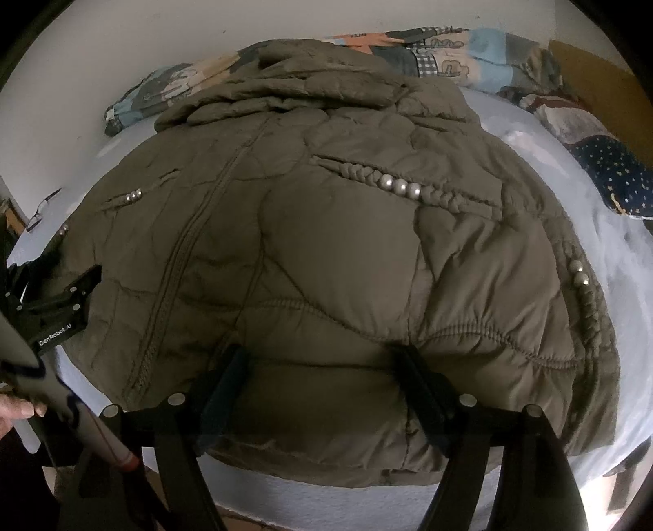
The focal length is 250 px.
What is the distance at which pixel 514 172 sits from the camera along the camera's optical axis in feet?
0.471

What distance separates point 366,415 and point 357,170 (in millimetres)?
146

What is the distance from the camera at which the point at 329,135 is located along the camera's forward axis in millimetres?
194

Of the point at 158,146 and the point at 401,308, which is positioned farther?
the point at 158,146

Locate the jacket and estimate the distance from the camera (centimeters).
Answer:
(326, 253), 12.5 centimeters

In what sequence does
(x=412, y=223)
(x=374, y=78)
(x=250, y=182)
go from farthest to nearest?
(x=374, y=78) > (x=250, y=182) > (x=412, y=223)

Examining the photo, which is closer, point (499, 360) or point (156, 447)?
point (156, 447)

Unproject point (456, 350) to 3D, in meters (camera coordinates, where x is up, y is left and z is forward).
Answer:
(-0.031, -0.062, 0.101)

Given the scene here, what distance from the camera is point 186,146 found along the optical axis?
0.232 m

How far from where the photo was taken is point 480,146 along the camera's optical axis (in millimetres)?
170

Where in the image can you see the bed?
(636, 294)

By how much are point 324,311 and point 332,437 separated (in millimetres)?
58

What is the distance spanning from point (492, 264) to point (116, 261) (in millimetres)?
250

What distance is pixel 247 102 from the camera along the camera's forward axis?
250 millimetres

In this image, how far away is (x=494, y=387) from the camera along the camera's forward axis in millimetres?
87

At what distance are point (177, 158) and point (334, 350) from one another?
0.836ft

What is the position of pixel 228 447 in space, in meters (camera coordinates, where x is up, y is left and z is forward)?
(-0.080, 0.045, 0.096)

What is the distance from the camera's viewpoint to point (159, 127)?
29.6cm

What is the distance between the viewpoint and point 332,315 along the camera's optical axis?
0.115 metres
